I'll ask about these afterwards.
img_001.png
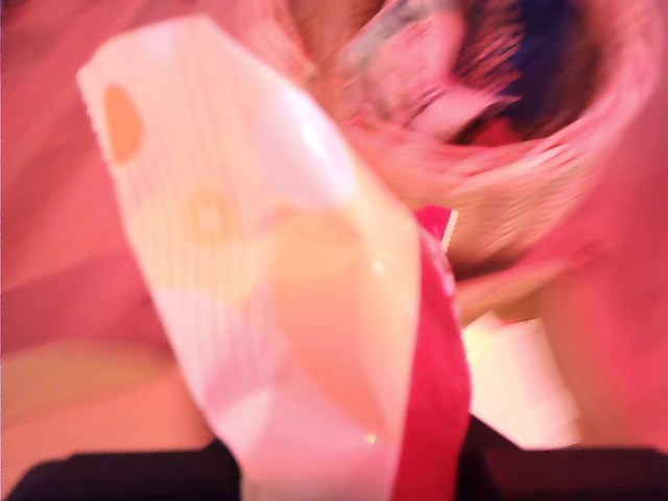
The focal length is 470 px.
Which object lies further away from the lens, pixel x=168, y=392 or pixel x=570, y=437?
Pixel x=570, y=437.
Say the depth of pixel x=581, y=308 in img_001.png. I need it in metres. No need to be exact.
Approx. 0.31 m.
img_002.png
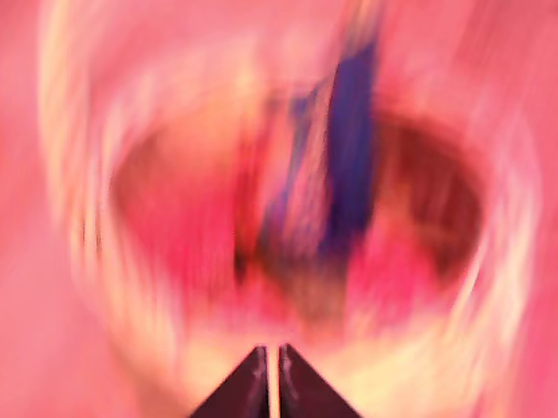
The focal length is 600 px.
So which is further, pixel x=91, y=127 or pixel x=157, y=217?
Pixel x=91, y=127.
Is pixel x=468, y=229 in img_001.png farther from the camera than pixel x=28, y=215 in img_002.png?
Nope.
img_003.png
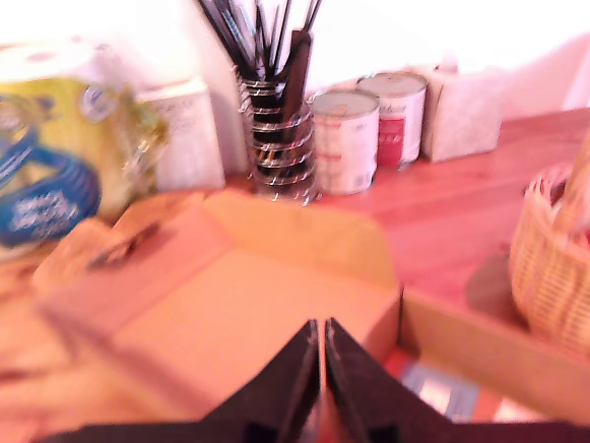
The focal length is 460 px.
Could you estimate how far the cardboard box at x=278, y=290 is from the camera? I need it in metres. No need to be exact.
Approx. 0.41 m.
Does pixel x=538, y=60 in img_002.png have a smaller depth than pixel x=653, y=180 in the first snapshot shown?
Nope.
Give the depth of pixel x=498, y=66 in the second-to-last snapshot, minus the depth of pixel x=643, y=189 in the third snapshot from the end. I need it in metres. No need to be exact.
0.08 m.
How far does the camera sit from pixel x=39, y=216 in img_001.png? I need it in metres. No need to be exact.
Approx. 0.34 m.
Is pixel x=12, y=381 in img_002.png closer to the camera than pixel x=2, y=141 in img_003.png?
Yep.
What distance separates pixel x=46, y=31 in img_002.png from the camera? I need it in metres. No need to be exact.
Approx. 0.50 m.
